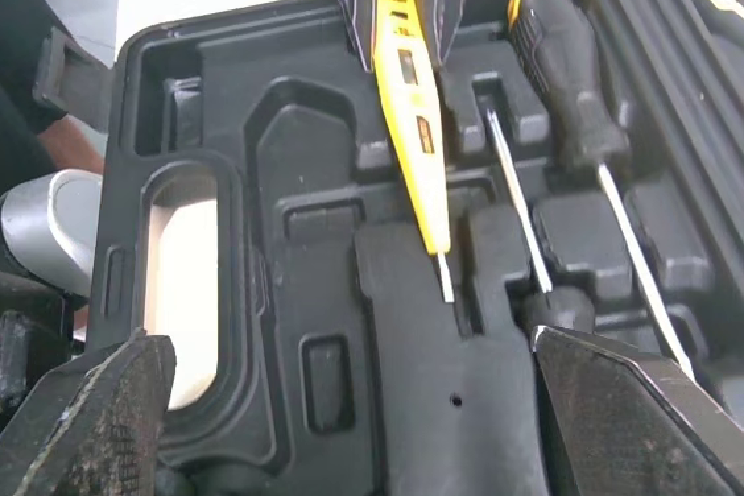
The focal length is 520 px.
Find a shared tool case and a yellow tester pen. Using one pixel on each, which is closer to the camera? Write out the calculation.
Shared tool case: at (362, 450), depth ≈ 14.3 cm
Yellow tester pen: at (399, 54), depth ≈ 17.1 cm
Comparison: 14.3 < 17.1
Answer: shared tool case
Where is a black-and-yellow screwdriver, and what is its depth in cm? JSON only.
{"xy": [552, 34], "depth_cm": 17.6}
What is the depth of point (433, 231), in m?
0.150
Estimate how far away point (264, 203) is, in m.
0.183
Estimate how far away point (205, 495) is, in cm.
14.1
